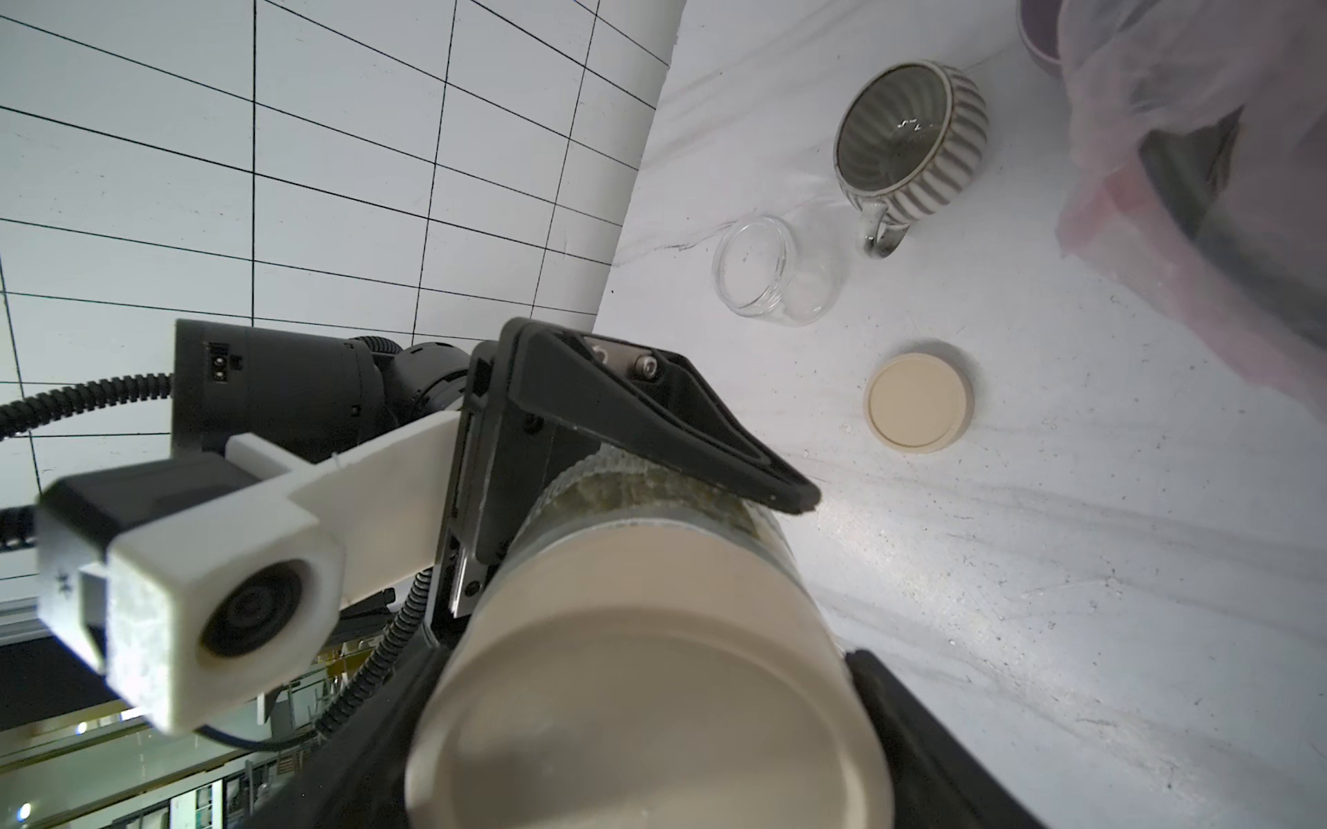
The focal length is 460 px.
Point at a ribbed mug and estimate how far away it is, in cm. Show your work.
Location: (907, 141)
Edges: (858, 94), (950, 202)
Apparent size = sqrt((950 - 858)**2 + (202 - 94)**2) = 142 px
Real size ~ 10.8 cm
Depth = focal length * real size / apparent size = 460 * 10.8 / 142 = 35.0 cm
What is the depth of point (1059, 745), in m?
0.330
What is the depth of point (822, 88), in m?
0.470
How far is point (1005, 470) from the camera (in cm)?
35.6
